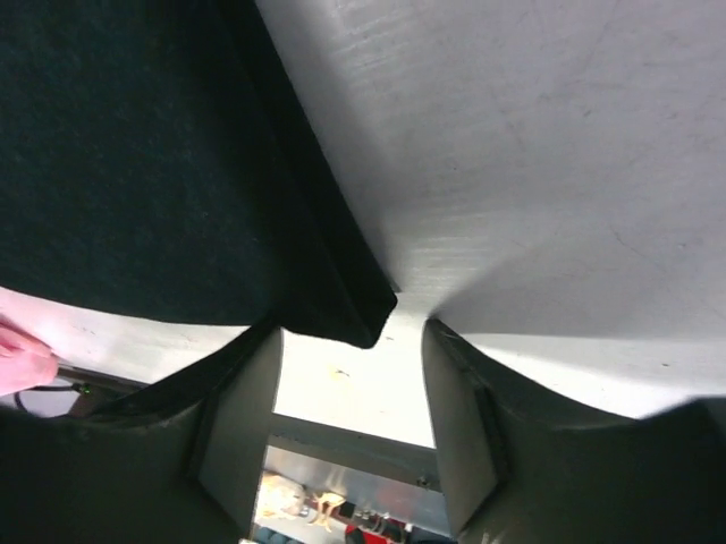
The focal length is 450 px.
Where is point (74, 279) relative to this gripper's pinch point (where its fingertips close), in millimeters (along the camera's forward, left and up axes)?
(46, 123, 15)

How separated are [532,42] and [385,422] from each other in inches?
9.23

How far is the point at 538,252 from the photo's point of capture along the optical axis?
101 millimetres

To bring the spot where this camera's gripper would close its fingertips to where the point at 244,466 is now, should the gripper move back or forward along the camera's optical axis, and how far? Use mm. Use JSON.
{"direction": "back", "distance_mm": 47}

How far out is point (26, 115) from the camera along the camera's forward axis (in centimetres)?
11.5

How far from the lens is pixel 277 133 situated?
94 millimetres

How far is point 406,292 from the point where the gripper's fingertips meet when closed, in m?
0.025

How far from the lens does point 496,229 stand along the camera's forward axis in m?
0.099

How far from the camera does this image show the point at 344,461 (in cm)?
37.3

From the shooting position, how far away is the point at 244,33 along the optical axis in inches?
3.07

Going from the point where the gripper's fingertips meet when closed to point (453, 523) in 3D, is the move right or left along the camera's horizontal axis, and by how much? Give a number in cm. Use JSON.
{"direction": "right", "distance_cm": 2.5}

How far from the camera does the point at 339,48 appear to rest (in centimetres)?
7.5

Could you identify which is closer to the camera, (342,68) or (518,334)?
(342,68)

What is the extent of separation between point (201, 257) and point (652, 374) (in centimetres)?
13.9

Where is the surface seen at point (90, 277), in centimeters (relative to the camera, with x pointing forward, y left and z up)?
(18.7, 11.4, -0.3)

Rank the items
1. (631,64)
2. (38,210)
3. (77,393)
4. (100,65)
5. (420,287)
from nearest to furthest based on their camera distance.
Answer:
(631,64)
(100,65)
(420,287)
(38,210)
(77,393)

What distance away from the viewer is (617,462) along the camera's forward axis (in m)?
0.046

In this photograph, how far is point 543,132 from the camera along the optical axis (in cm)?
7.6

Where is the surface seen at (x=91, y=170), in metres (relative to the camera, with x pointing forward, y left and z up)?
(0.126, 0.077, 0.028)

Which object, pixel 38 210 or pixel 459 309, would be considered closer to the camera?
pixel 459 309

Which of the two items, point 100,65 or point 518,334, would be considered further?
point 518,334

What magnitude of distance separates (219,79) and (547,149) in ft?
0.205

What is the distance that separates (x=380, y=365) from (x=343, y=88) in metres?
0.132

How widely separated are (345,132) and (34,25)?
0.219 feet

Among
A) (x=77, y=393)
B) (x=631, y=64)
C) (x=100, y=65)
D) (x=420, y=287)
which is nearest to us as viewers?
(x=631, y=64)

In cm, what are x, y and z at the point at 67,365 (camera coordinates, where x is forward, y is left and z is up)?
(54.5, 36.1, -11.7)

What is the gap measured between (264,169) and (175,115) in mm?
22
